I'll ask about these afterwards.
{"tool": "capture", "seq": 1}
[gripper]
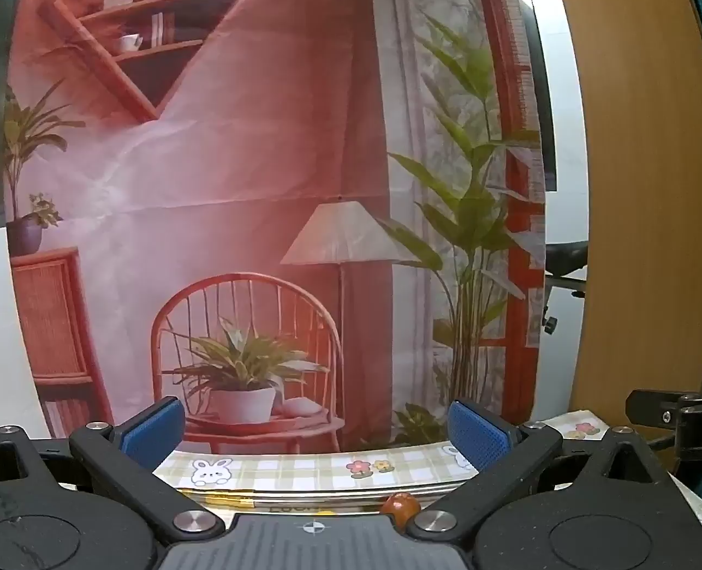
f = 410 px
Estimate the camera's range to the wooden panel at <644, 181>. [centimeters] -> 59.0 cm.
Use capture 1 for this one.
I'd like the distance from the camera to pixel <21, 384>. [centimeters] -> 103.9 cm.
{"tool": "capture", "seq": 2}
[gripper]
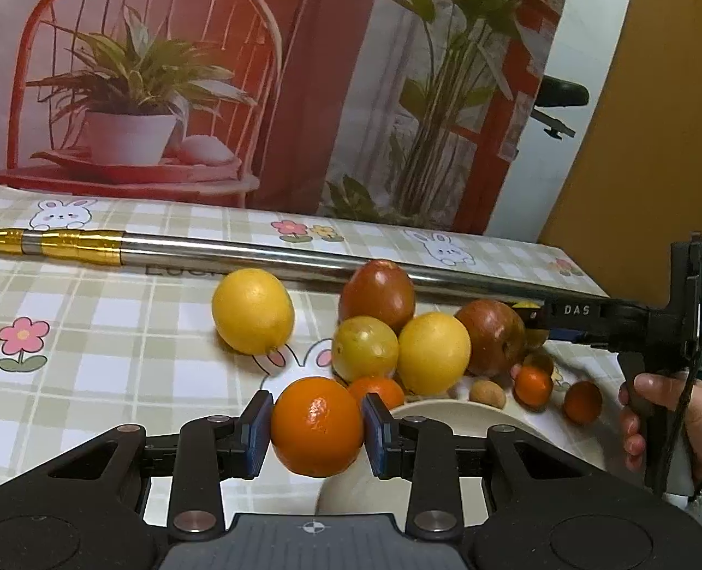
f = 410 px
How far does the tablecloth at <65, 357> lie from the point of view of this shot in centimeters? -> 21.2 cm.
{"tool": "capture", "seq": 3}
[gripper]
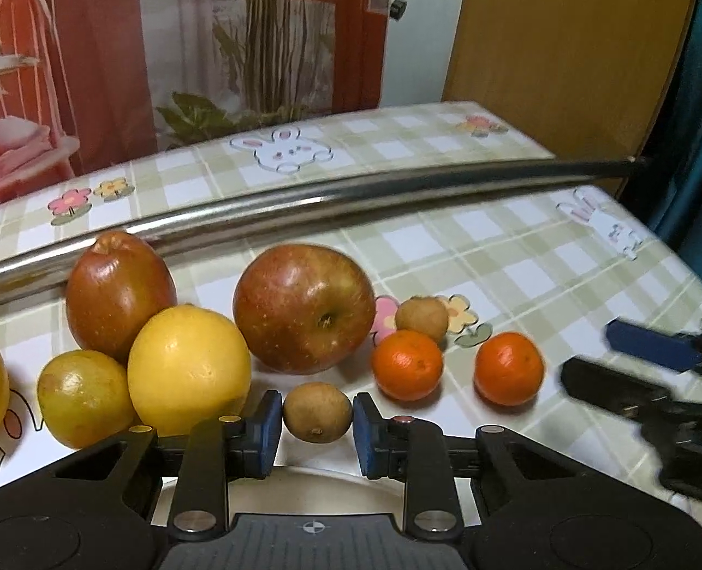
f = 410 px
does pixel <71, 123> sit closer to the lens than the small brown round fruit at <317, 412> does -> Nope.
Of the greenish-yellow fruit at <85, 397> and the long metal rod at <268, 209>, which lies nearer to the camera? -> The greenish-yellow fruit.
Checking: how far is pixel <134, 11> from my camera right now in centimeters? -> 35.4 cm.
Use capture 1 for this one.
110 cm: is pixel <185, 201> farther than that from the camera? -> Nope.
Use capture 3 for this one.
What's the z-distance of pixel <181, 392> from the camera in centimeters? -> 13.8 cm.
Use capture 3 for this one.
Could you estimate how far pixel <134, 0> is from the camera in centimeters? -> 34.5 cm.
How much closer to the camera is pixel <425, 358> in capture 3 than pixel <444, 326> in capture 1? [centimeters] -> 67.7 cm.
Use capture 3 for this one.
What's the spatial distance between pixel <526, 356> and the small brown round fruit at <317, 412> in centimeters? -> 10.9 cm.
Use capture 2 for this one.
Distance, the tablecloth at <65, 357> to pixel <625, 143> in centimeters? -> 78.7 cm.
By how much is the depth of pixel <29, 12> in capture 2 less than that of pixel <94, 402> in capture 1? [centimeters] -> 42.7 cm.
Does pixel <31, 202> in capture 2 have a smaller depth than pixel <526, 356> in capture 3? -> Nope.
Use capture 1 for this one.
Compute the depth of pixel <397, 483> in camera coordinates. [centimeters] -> 59.3 cm.
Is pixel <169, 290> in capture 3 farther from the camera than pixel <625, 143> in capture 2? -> Nope.
